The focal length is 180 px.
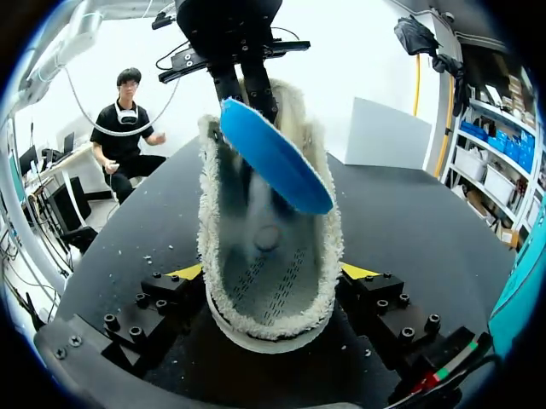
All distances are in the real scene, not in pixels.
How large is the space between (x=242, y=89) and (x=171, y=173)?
0.714 feet

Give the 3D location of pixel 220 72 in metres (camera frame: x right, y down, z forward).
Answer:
(-0.045, -0.109, 0.119)

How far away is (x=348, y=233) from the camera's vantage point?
0.165 metres

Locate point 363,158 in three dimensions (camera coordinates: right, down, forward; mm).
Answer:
(190, -92, 341)

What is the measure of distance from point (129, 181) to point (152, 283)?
3.795 ft

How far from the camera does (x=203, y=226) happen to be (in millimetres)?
84

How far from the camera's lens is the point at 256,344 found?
2.50 inches

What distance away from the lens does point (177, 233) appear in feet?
0.504

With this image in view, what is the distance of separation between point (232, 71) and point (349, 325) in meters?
0.210

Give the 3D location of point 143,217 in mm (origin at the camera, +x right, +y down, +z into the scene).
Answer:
(-152, 18, 170)

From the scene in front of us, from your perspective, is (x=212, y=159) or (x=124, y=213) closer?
(x=212, y=159)

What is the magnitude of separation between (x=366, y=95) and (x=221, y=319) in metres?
1.409

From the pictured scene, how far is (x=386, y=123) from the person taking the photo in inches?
11.78

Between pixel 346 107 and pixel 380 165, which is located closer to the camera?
pixel 346 107

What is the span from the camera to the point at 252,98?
12.9 cm

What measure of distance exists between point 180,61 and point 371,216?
0.252m

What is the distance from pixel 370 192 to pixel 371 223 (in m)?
0.084

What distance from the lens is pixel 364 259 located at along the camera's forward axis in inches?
5.37

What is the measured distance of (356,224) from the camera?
7.01 inches

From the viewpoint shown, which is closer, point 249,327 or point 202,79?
point 249,327

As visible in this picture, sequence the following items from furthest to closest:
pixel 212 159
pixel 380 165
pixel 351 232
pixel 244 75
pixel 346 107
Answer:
pixel 380 165 > pixel 346 107 > pixel 351 232 > pixel 244 75 > pixel 212 159

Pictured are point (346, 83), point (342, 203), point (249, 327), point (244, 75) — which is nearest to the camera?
point (249, 327)

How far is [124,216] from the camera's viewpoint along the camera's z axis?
168 millimetres
